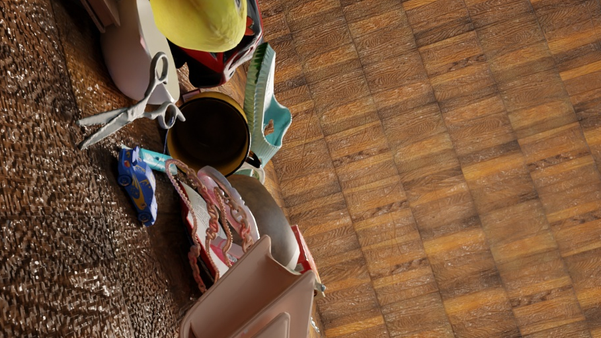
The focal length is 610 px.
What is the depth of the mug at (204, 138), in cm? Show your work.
Edge pixels: (165, 135), (250, 135)
True size: about 10.6 cm
Apparent size = 250 - 165 = 85 px
Distance = focal length * true size / apparent size = 610 * 10.6 / 85 = 76.1 cm
